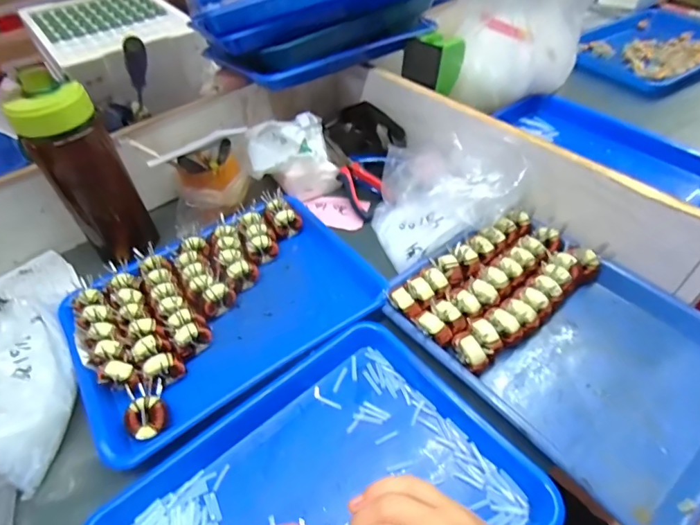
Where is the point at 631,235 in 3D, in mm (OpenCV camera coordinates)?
(307, -29, 481)

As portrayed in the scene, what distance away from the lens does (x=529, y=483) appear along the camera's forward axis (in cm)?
36.8

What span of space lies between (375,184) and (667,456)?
44.1 cm

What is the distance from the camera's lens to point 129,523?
0.36 meters

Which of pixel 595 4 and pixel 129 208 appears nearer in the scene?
pixel 129 208

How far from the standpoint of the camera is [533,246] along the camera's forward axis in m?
0.52

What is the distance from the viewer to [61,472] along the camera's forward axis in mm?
402

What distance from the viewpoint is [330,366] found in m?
0.47

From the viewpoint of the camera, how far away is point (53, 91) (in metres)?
0.44

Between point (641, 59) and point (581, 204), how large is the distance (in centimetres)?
57.9

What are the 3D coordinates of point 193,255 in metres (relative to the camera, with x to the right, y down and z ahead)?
(-0.195, -0.008, 0.524)

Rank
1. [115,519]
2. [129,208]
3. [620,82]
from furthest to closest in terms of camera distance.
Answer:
[620,82] → [129,208] → [115,519]

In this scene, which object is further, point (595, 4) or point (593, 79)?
point (595, 4)

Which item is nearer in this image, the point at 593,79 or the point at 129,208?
the point at 129,208

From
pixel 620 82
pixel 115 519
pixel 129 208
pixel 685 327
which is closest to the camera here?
pixel 115 519

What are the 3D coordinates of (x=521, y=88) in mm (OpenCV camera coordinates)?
(274, -281, 701)

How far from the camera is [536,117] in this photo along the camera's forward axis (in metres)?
0.73

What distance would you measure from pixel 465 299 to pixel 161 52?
2.180ft

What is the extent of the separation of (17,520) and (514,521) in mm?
429

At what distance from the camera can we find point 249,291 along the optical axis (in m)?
0.53

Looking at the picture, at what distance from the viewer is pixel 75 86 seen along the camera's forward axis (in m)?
0.45

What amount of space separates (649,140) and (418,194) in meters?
0.37

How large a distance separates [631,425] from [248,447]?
362 mm
